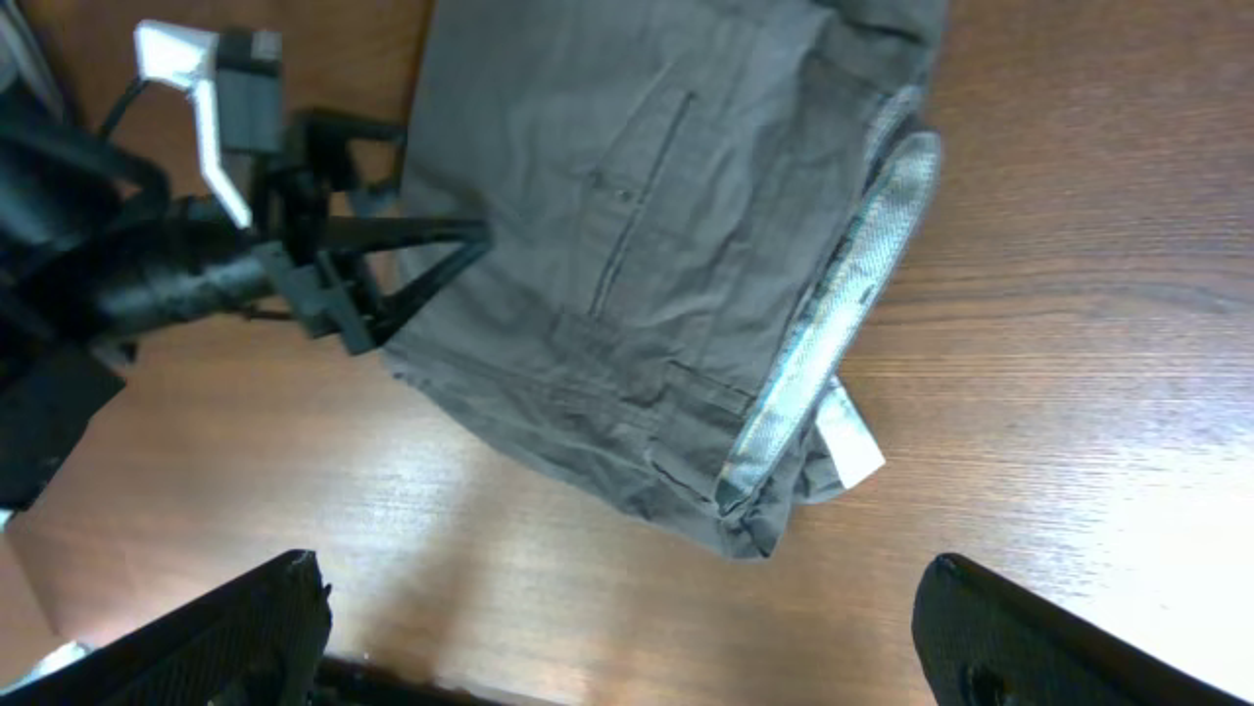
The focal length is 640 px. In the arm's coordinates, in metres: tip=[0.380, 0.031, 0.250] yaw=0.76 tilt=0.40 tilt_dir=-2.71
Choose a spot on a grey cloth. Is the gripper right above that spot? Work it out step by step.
Grey cloth: pixel (686, 148)
Spot straight below the gripper: (811, 286)
Gap right in the picture ≈ -0.069 m
Gap up in the picture ≈ 0.064 m
Picture right, in the arm's axes = (cos(yaw), sin(yaw)) = (cos(0.76), sin(0.76)) = (0.725, 0.689)
Picture up, in the arm's axes = (-sin(yaw), cos(yaw)) = (-0.689, 0.725)
Move = gap right × picture right + gap up × picture up = -0.069 × (0.725, 0.689) + 0.064 × (-0.689, 0.725) = (-0.094, -0.001) m
Goal = tip + move = (0.380, 0.031) + (-0.094, -0.001) = (0.286, 0.030) m
Length of the move = √((-0.094)² + (-0.001)²) = 0.094 m
Lined up (within 0.02 m)? 0.094 ≥ 0.02, so no
